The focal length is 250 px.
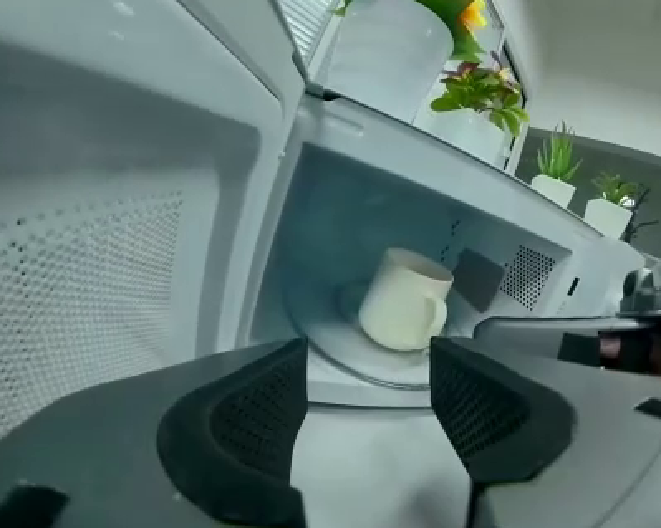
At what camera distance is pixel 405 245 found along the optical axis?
1.466 feet

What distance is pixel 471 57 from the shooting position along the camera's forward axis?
6.77 inches

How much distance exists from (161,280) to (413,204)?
0.410m

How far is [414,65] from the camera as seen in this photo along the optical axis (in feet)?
0.479

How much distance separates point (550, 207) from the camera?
0.538ft

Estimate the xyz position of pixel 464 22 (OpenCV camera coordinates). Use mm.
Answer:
(109, -206, 132)

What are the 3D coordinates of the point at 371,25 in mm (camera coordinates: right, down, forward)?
(25, -178, 134)

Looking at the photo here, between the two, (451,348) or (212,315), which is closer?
(451,348)

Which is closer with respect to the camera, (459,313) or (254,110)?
(254,110)

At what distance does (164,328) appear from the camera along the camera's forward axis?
3.66 inches

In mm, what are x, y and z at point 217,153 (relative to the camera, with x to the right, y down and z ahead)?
(-39, -36, 77)

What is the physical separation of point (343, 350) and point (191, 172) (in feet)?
0.703

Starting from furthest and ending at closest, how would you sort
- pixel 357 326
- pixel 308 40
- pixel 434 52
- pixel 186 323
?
pixel 308 40 > pixel 357 326 > pixel 434 52 > pixel 186 323

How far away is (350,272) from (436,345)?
0.358 meters

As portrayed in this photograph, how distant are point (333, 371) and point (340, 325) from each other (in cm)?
8.0

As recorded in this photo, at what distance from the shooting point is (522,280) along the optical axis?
0.248 m

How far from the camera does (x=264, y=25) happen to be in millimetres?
51

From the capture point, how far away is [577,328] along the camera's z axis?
0.095 meters

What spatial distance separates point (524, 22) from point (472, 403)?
264.2 cm

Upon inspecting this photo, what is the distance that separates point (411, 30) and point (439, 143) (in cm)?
9.6

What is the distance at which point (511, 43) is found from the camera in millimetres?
1102

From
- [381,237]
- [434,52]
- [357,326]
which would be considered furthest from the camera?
[381,237]

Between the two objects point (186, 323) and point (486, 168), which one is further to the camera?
point (486, 168)
